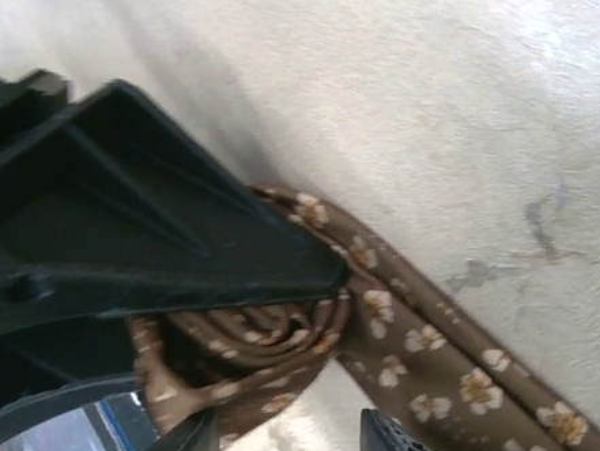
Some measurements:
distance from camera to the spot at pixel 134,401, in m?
0.356 m
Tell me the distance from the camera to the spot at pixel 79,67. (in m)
0.275 m
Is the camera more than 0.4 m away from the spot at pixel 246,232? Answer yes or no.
no
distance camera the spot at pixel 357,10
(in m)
0.140 m
